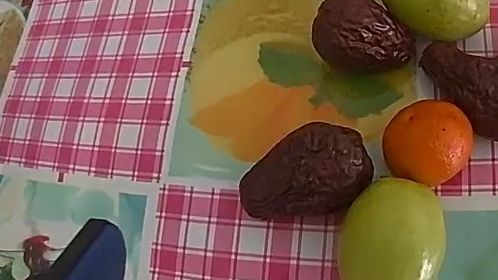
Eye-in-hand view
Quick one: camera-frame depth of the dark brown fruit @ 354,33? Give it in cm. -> 20.4cm
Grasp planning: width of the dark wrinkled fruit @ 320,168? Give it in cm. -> 3.5cm
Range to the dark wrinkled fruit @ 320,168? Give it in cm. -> 17.8cm
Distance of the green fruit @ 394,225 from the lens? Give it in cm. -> 16.1cm
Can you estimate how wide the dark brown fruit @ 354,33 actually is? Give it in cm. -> 4.1cm
